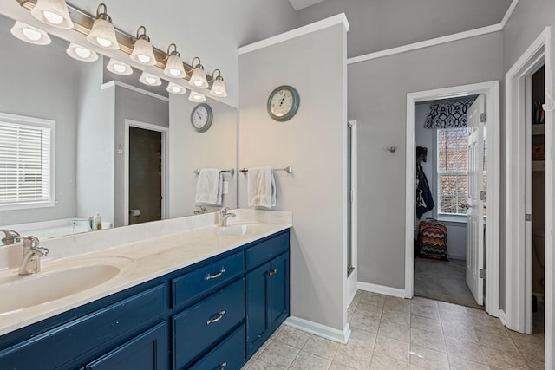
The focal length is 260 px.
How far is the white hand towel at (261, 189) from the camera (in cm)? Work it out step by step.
Edge pixels: (262, 166), (262, 207)
Real size ≈ 34.9 cm
Size in the image = 207 − 166 = 41 px
Distance from the camera = focal length × real size / size in the image = 260 × 34.9 / 41 = 221.3 cm
